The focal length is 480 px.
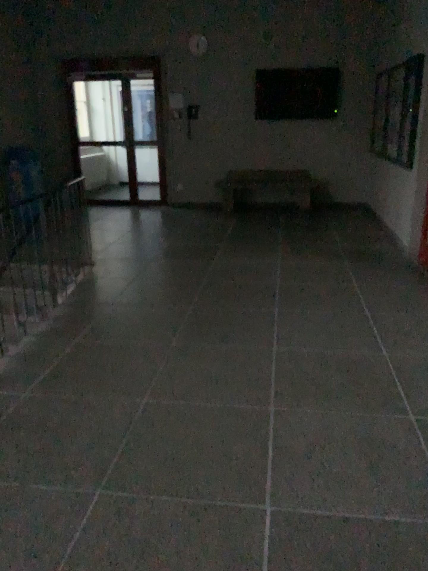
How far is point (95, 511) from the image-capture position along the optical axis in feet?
6.10

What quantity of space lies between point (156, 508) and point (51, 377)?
125cm

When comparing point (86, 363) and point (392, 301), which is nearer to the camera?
point (86, 363)

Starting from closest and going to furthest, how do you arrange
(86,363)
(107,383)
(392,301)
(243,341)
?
(107,383) → (86,363) → (243,341) → (392,301)

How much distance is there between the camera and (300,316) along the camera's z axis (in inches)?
141

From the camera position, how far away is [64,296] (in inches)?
160

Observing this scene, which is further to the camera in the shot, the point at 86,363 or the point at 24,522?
the point at 86,363

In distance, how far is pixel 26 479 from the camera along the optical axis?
203 cm

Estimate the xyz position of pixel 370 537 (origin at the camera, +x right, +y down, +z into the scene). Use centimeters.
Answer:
(56, 92, 171)

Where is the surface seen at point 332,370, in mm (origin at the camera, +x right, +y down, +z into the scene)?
(703, 537, 2830)

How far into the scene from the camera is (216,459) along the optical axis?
6.96ft

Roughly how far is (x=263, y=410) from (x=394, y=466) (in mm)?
677

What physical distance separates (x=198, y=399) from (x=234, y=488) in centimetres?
69

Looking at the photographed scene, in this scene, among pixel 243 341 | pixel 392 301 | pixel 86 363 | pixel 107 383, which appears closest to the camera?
pixel 107 383

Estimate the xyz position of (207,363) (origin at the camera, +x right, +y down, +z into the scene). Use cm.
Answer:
(-4, 52, 296)

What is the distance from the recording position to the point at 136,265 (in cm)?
488

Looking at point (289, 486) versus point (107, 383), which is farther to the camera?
point (107, 383)

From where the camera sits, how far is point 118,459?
2135mm

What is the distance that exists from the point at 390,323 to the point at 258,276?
141 centimetres

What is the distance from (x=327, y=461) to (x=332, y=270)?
9.12 ft

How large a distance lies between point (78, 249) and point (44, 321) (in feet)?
3.47

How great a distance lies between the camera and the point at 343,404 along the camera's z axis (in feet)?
8.21

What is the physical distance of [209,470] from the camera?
206cm
